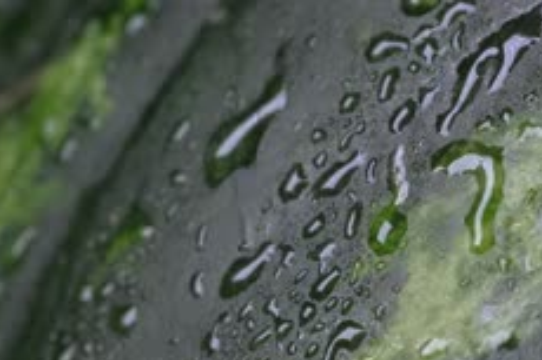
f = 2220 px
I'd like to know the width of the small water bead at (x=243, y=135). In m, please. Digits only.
0.003
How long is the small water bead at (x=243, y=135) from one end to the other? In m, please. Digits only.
0.010
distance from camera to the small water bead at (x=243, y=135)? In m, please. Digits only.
0.188
